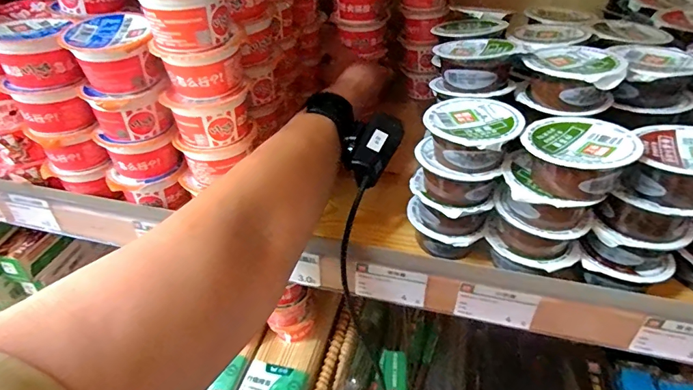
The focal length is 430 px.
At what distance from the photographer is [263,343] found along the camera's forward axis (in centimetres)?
64.1

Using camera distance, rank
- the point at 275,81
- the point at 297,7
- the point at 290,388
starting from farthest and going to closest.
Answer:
the point at 290,388, the point at 297,7, the point at 275,81

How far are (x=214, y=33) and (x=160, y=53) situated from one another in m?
0.044

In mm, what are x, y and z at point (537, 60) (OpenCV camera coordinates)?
(149, -105, 342)

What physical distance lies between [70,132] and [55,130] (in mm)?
13

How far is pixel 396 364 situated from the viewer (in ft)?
2.035

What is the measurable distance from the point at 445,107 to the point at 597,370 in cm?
50.9

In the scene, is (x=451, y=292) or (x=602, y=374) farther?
(x=602, y=374)

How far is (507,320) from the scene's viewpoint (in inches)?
14.60

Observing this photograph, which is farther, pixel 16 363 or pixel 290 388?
pixel 290 388

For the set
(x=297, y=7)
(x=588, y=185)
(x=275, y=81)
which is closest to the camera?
(x=588, y=185)

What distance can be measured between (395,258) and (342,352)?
343mm

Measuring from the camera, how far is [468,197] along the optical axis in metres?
0.334

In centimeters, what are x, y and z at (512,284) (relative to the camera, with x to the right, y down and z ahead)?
(13.0, 7.0, 34.8)

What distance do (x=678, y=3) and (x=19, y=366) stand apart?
62.9 centimetres

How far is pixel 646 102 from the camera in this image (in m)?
0.347

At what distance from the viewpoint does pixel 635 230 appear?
0.320 meters

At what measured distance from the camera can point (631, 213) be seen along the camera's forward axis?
1.055 feet

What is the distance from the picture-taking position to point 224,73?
33.8 cm

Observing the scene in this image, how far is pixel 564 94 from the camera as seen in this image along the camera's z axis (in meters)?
0.327

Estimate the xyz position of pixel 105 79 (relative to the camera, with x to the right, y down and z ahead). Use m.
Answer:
(-0.196, -0.094, 0.342)

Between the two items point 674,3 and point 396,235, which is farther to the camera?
point 674,3

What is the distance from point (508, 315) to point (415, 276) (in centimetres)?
8.2
